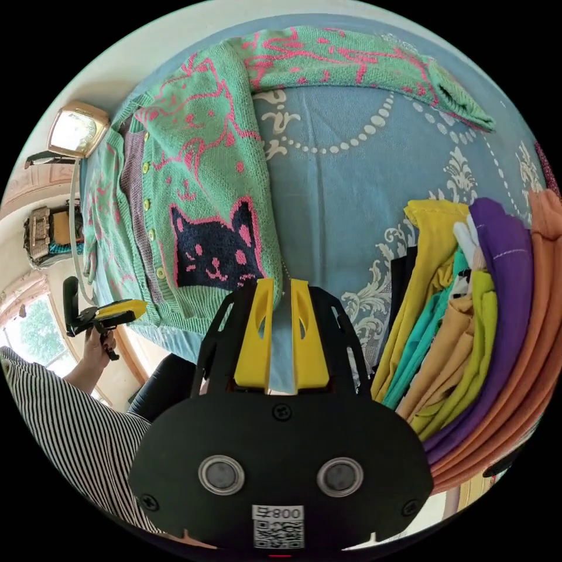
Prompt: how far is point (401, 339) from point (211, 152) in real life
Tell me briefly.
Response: Approximately 0.425m.

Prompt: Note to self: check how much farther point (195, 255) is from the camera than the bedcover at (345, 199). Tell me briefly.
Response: by 0.099m

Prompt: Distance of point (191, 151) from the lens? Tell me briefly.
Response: 0.208m from the camera.

